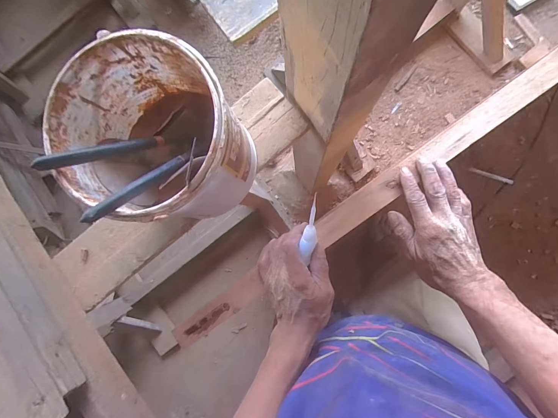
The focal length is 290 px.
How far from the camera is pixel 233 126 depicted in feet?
1.069

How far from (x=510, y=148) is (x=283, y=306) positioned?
1.226 meters

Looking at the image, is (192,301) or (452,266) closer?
(452,266)

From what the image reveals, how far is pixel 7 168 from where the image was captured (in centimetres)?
127.6

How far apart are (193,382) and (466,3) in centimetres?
196.2

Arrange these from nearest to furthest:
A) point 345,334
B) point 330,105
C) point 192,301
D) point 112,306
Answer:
point 330,105
point 345,334
point 112,306
point 192,301

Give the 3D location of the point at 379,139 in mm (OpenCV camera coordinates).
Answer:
(421, -291, 1214)

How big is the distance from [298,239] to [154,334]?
1165mm

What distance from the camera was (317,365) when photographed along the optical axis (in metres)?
0.339

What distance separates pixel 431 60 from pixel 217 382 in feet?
5.577

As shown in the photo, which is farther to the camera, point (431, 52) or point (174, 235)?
point (431, 52)

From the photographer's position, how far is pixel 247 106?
460mm

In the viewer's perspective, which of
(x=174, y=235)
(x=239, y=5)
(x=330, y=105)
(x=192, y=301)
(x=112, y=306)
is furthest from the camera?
(x=192, y=301)

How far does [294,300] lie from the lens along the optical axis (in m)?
0.375

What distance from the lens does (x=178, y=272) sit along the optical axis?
1257 millimetres

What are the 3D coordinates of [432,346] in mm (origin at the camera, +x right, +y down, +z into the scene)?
(190, 171, 360)

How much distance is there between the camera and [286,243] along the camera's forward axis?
0.396m

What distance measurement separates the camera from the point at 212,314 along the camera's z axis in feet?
1.467

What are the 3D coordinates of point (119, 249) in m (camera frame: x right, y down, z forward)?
(-0.254, 0.065, 0.463)

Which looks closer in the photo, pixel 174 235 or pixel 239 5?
pixel 174 235

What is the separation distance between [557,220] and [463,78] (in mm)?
675

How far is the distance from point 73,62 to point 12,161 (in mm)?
1477

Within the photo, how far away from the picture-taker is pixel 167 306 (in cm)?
129.5
